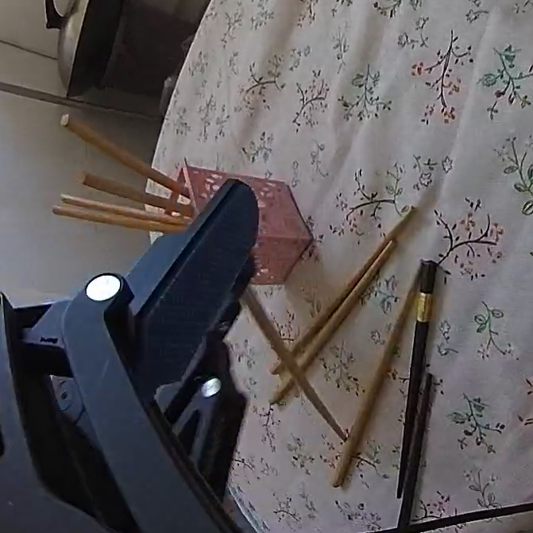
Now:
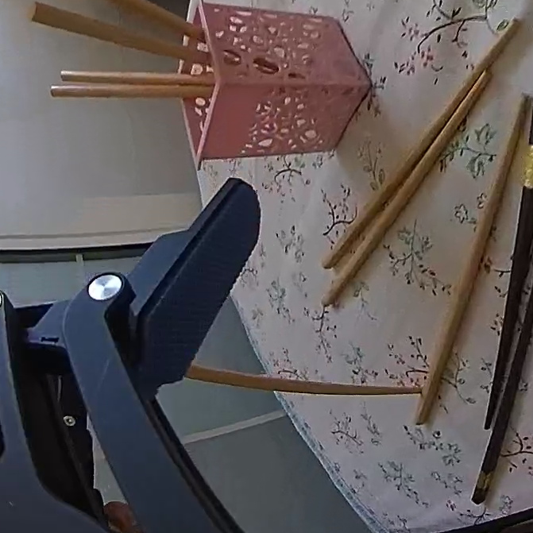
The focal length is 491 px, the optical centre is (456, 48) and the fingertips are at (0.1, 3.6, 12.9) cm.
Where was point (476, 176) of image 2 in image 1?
[385, 311]
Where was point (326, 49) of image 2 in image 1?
[279, 209]
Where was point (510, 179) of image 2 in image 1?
[409, 315]
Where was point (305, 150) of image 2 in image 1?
[260, 282]
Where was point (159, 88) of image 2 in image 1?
[143, 222]
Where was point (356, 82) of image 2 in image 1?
[301, 236]
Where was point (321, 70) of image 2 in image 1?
[275, 226]
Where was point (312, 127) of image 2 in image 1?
[266, 266]
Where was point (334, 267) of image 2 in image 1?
[280, 373]
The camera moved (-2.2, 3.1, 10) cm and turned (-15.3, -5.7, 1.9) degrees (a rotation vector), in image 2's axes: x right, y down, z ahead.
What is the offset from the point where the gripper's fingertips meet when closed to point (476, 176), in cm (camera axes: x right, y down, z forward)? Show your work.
In image 1: (385, 311)
Lens distortion: too large to triangulate
Depth by eye: about 24.1 cm
Right of the camera = (x - centre x) * depth / focal length = (476 - 456) * 24.1 / 491 = 1.0 cm
Down from the camera = (y - centre y) * depth / focal length = (176 - 48) * 24.1 / 491 = 6.3 cm
Offset = (right, down, depth) - fingertips = (1.0, 6.3, 24.1) - (0.1, 3.6, 12.9) = (0.9, 2.7, 11.2) cm
Would the fingertips close on that exact spot? no
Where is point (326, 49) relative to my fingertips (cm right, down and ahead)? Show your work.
In image 1: (279, 209)
Lens distortion: too large to triangulate
Depth by eye: about 30.4 cm
Right of the camera: about -8.3 cm
Down from the camera: about 0.0 cm
Offset = (right, down, depth) - fingertips = (-8.3, 0.0, 30.4) - (0.1, 3.6, 12.9) = (-8.4, -3.6, 17.5) cm
Would the fingertips close on that exact spot? no
